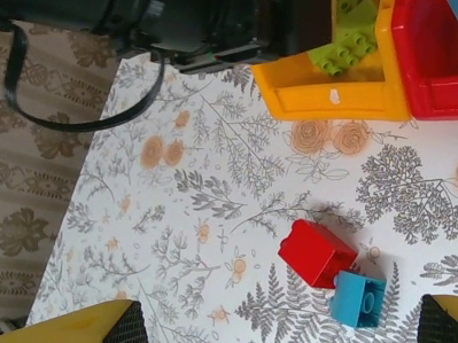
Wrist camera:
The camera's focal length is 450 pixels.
Can you tell if your hand is to the left of the red plastic brick at pixel <316, 252>? True or false?
true
do the fingertips overshoot the blue brick at pixel <357, 299> when the gripper goes 7 centimetres forward? True or false?
false
Quick one: left or right to line the gripper up with the blue brick at pixel <357, 299>?
right
